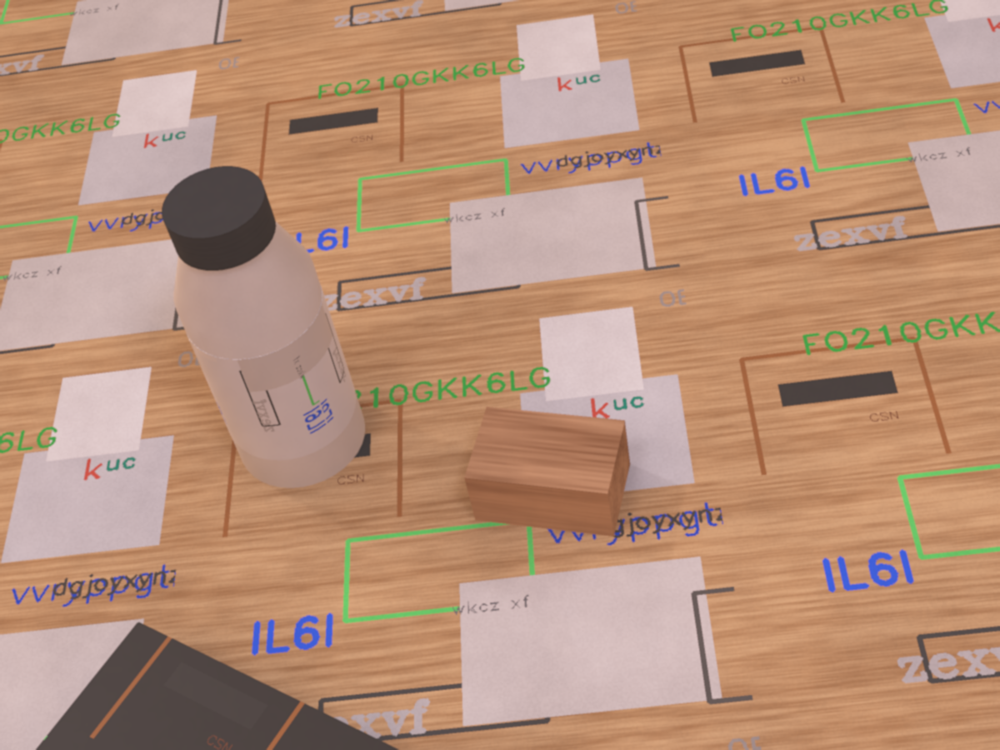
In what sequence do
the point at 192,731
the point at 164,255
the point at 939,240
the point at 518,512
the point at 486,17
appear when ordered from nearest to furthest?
the point at 192,731 → the point at 518,512 → the point at 939,240 → the point at 164,255 → the point at 486,17

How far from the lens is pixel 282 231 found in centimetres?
44.6

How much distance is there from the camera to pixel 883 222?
53.7 cm

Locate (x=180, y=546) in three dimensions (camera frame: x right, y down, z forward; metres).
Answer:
(-0.103, 0.055, 0.486)

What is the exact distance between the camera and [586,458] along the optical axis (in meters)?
0.458

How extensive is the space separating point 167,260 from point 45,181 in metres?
0.081

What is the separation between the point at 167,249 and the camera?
58.1 cm

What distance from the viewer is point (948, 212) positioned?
21.09 inches

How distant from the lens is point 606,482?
1.480ft

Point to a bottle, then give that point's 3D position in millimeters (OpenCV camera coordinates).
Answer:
[261, 330], at (-70, -13, 440)

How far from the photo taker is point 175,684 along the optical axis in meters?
0.427

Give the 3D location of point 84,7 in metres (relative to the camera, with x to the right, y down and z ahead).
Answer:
(-0.192, -0.170, 0.700)

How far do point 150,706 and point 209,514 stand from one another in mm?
84

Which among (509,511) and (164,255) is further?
(164,255)

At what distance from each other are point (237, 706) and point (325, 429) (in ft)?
0.322

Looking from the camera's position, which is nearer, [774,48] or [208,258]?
[208,258]

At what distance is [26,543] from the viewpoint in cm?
49.6

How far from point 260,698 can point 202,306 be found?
0.113 m
